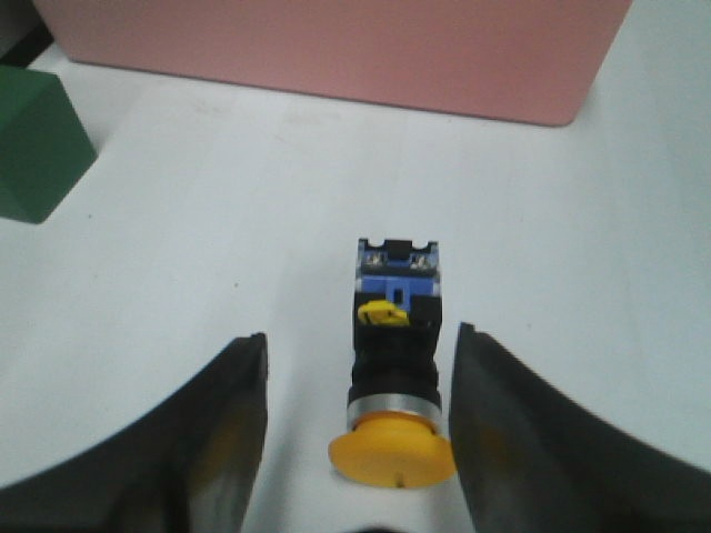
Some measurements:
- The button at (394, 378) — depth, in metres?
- around 0.160 metres
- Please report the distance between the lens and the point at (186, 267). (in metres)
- around 0.236 metres
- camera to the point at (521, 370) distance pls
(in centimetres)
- around 9.8 centimetres
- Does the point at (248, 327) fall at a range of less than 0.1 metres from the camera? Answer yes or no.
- no
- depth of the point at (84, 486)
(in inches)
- around 2.5 inches
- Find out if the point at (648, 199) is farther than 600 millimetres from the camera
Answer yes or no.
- no
